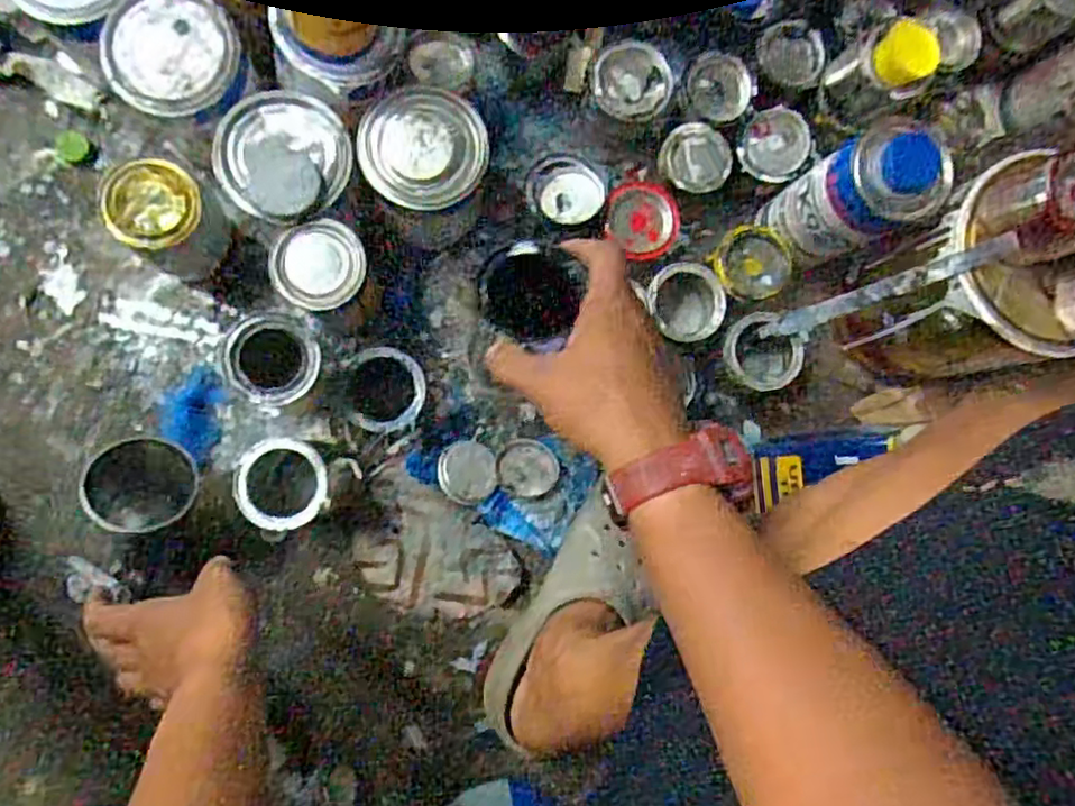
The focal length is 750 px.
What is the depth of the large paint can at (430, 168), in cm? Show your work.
Edges: (425, 85), (425, 250)
Actual span ≈ 14.8 cm
Apparent span = 250 − 85 = 165 px
Distance from the camera = focal length × actual span ÷ apparent span = 750 × 14.8 ÷ 165 = 67.3 cm
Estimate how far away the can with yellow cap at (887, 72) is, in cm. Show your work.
Edges: (819, 104), (939, 37)
Actual span ≈ 12.6 cm
Apparent span = √((939 − 819)² + (104 − 37)²) = 137 px
Distance from the camera = focal length × actual span ÷ apparent span = 750 × 12.6 ÷ 137 = 69.0 cm
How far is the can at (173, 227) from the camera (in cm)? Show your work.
Edges: (104, 176), (227, 256)
Actual span ≈ 12.9 cm
Apparent span = √((227 − 104)² + (256 − 176)²) = 147 px
Distance from the camera = focal length × actual span ÷ apparent span = 750 × 12.9 ÷ 147 = 65.8 cm
